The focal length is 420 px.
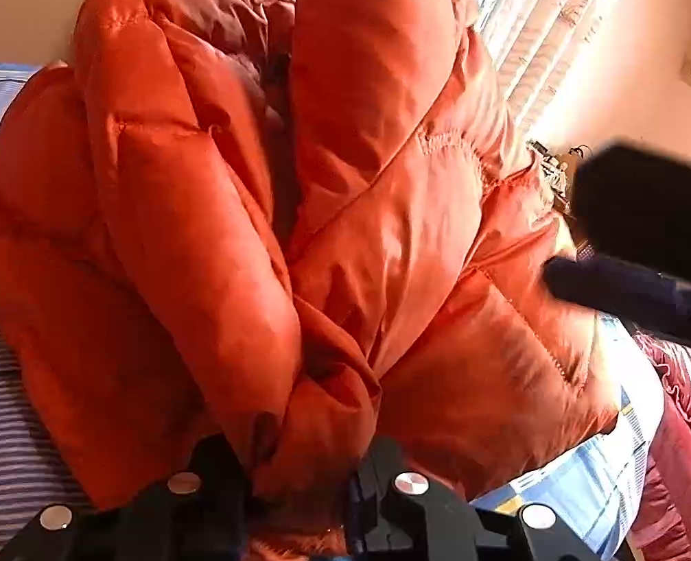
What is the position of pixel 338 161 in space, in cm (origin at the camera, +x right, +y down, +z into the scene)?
(-0.1, -2.9, 10.2)

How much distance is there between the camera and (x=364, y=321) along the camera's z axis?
10.2 centimetres

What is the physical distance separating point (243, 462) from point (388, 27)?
10.9 centimetres

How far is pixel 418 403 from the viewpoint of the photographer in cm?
12.8

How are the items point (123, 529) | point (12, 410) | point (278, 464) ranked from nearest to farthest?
point (123, 529) < point (278, 464) < point (12, 410)

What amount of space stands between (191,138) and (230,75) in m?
0.03

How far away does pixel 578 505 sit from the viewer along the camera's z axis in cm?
22.5

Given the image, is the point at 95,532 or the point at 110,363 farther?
the point at 110,363

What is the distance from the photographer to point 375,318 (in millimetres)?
103

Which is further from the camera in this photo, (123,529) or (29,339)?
(29,339)

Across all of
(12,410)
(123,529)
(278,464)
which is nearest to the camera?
(123,529)

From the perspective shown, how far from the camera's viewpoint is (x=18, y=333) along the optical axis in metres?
0.11

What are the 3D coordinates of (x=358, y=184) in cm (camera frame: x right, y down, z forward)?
(0.4, -2.4, 10.3)

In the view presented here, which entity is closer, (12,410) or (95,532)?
(95,532)

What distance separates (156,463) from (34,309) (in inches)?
2.53

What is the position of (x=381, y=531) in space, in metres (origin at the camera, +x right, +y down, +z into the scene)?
(0.008, 0.047, 0.070)

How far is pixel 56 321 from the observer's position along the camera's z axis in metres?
0.11

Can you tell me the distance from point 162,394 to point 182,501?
0.04 metres

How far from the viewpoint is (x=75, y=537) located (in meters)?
0.06

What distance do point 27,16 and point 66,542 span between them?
1447 mm

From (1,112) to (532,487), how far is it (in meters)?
0.45

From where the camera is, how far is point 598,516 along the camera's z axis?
227 mm

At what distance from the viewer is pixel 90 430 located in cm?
10.2
